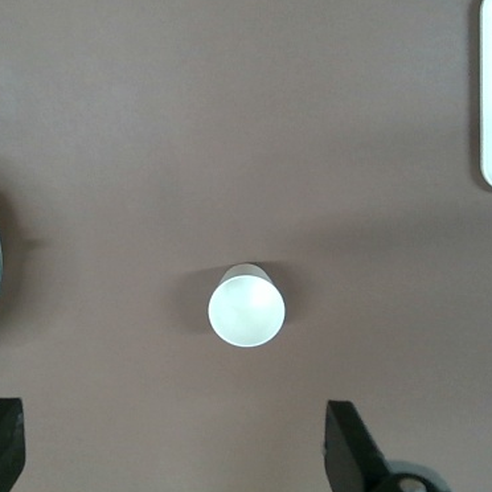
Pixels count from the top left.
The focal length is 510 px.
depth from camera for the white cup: ~20.2 inches
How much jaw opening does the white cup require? ~3.1 inches
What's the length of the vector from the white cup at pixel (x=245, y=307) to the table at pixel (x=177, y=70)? ~10.4 inches
